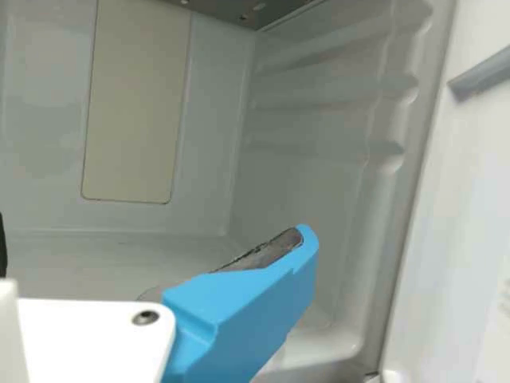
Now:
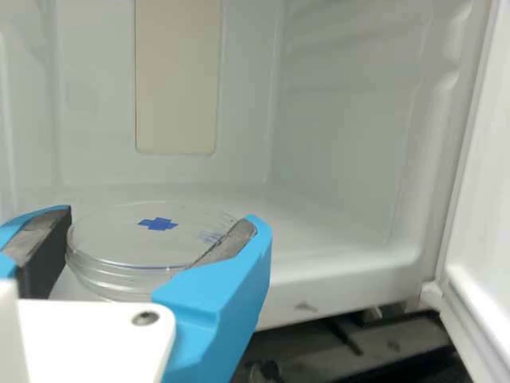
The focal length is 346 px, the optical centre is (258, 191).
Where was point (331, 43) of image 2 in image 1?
[291, 106]
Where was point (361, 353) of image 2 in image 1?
out of view
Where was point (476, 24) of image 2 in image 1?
[422, 110]
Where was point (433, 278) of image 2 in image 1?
[376, 373]
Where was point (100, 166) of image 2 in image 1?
[38, 210]
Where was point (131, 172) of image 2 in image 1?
[73, 219]
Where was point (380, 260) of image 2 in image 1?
[317, 352]
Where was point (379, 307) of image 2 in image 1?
out of view
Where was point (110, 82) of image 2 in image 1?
[59, 124]
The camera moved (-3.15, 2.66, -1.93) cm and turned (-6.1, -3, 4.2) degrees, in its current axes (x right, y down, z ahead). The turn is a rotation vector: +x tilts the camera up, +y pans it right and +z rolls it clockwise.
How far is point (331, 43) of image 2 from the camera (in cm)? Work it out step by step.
Same point in image 1: (291, 106)
Lens distortion: small
With the camera's turn undone = (291, 106) rotated by (6.1, 3, -4.2) degrees = (303, 62)
Disparity in x = 303 - 331 = -28 px
Pixels from centre = 303 - 258 = 45 px
Depth = (focal length * move right - pixels from centre * move ahead) / disparity = (346 * (-3.15) - 45 * (-1.93)) / (-28) = (-1089.9 - (-86.85)) / (-28) = -1003.05 / (-28) = 35.8 cm
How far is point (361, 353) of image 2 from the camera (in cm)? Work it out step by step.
Same point in image 1: out of view, so can't triangulate
Depth by eye: about 23.2 cm
